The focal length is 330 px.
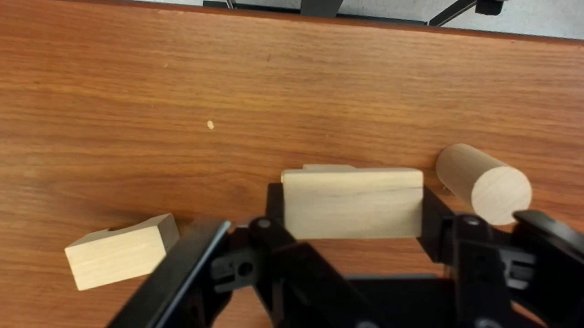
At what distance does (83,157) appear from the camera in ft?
0.768

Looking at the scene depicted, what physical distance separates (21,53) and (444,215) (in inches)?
10.76

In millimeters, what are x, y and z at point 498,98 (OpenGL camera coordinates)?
(139, 45, -227)

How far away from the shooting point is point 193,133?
0.231 meters

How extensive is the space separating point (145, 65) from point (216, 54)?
0.048m

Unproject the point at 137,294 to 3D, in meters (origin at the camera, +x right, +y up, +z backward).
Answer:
(-0.040, -0.034, -0.086)

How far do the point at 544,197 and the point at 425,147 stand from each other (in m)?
0.093

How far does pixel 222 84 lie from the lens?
0.740 ft

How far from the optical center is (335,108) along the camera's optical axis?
0.747ft

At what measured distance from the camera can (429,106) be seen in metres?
0.228

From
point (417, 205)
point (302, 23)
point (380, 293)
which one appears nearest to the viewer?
point (380, 293)

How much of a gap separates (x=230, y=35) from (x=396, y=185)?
0.148m

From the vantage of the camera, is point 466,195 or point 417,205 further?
point 466,195

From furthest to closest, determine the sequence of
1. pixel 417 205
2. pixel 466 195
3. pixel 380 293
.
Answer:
pixel 466 195 → pixel 417 205 → pixel 380 293

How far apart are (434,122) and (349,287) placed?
180 mm

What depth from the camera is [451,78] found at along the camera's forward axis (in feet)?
0.737

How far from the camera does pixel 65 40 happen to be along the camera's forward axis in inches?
8.72

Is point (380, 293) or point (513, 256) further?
point (513, 256)

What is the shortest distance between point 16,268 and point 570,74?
41.3 centimetres

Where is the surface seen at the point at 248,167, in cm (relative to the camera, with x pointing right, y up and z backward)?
(-3.1, -0.2, -23.5)

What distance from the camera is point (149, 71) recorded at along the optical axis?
0.736 ft

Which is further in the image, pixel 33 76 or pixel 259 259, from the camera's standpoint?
pixel 33 76

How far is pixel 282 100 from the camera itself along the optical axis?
0.745ft
